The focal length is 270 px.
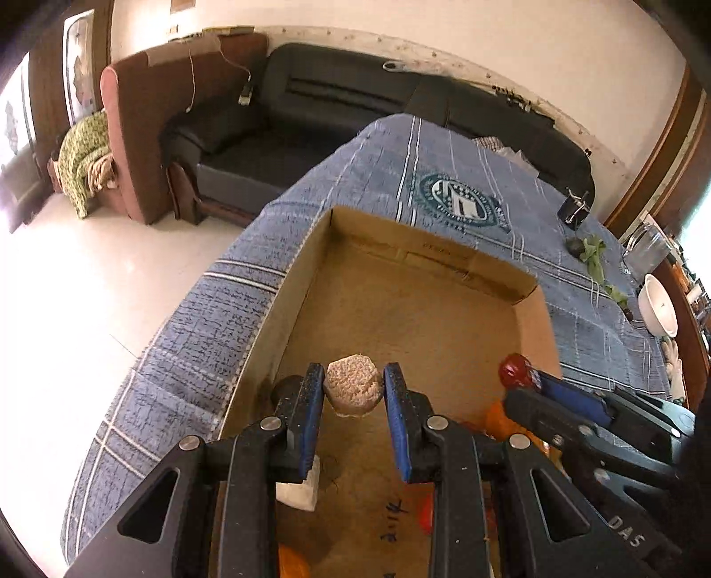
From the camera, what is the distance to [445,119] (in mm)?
995

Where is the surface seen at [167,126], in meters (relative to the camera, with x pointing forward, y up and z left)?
(0.833, 0.779, 0.845)

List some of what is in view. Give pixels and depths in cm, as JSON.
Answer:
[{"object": "cardboard box", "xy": [538, 329], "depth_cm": 20.1}]

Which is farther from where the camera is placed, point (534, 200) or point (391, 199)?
point (534, 200)

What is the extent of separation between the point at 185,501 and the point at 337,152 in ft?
1.29

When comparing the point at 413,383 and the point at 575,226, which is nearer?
the point at 413,383

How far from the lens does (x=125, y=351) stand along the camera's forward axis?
0.79m

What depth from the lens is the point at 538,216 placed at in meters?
0.39

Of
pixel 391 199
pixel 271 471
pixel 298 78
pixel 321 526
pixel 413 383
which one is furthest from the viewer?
pixel 298 78

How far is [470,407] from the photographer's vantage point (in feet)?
0.56

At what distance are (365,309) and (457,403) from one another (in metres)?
0.10

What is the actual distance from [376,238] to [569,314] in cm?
24.8

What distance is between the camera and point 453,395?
173mm

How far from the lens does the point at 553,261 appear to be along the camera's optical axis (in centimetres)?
30.4

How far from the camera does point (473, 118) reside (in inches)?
37.79

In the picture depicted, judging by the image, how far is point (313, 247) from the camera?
19.1cm

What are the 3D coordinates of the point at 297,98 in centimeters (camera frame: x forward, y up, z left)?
(107.5, 100.2, 28.5)

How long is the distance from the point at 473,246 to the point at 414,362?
0.17 m
